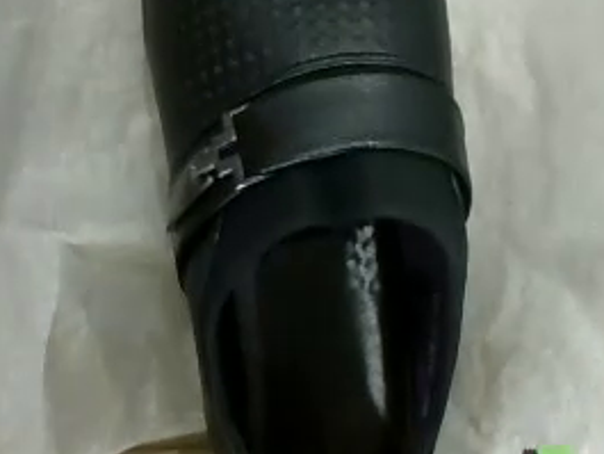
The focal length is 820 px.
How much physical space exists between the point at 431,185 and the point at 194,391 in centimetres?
13.6

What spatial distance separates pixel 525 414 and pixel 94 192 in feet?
0.513

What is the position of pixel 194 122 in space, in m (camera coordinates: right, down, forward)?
(-0.028, -0.028, 0.214)

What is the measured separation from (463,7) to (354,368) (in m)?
0.140

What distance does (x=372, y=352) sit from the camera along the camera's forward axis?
221mm

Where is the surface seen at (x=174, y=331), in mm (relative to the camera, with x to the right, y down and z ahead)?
(-45, 37, 286)

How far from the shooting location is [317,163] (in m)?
0.197

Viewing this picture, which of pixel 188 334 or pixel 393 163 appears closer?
pixel 393 163

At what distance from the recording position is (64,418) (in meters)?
0.281

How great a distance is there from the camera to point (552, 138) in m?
0.265

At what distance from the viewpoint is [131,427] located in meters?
0.292

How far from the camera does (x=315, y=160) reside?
197 mm

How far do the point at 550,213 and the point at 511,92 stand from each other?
4.7 cm

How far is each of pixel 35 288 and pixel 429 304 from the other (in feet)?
0.419

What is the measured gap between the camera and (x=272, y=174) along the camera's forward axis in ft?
0.652

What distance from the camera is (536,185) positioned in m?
0.271

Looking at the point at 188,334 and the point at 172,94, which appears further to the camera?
the point at 188,334

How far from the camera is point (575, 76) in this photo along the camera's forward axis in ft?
0.829

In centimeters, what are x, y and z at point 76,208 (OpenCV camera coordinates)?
(-7.3, -0.6, 26.0)

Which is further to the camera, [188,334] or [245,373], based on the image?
[188,334]
